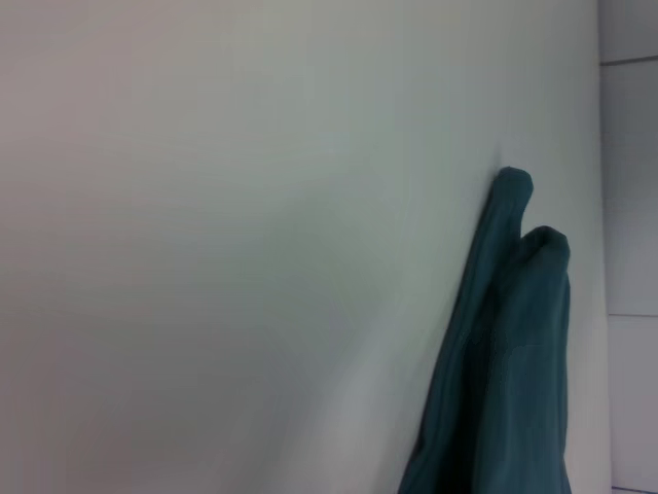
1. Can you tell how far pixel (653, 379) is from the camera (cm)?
That's 102.6 cm.
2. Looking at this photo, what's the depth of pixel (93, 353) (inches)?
About 3.7 in.
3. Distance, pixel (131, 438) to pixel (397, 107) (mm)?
My estimate is 135 mm.
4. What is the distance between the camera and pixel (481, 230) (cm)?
Somewhere near 28.6 cm.
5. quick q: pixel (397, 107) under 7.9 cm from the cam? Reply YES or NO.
NO
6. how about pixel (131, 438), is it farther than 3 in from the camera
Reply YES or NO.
YES
